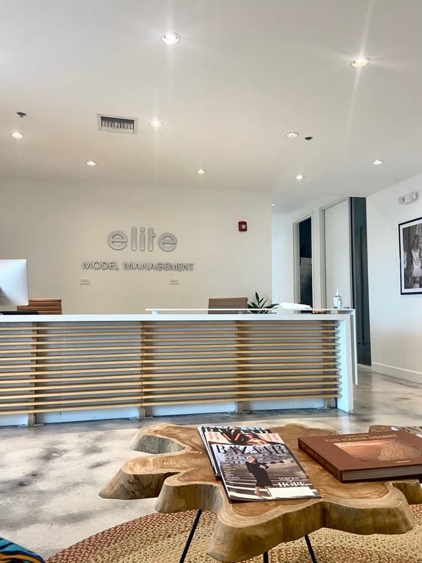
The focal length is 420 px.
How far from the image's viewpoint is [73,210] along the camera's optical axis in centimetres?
658

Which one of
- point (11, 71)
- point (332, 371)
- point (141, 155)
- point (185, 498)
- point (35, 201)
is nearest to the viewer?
point (185, 498)

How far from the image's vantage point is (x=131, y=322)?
151 inches

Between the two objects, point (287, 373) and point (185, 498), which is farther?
point (287, 373)

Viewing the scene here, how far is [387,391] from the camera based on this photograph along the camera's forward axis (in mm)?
5223

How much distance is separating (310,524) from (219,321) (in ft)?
10.3

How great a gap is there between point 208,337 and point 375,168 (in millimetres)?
3727

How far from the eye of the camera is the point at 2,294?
3.50 meters

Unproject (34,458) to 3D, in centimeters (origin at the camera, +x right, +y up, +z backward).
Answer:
(-117, -118, -277)

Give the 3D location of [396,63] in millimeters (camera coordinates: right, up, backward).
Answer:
(1523, 1784, -3410)

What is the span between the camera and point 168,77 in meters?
3.62

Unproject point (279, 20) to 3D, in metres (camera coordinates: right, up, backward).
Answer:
(0.48, 1.83, -2.91)

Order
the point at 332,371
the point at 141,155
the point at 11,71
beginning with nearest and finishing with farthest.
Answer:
the point at 11,71 → the point at 332,371 → the point at 141,155

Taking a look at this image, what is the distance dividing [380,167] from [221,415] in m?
4.16

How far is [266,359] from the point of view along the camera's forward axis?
4098mm

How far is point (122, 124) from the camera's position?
4.48 m

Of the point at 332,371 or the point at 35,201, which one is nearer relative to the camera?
the point at 332,371

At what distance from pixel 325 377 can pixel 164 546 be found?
285 cm

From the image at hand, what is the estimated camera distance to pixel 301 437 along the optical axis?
1.36 metres

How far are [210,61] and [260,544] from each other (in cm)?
345

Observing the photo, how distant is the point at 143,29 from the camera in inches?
119

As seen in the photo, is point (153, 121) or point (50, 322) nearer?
point (50, 322)

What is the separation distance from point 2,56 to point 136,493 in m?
3.57
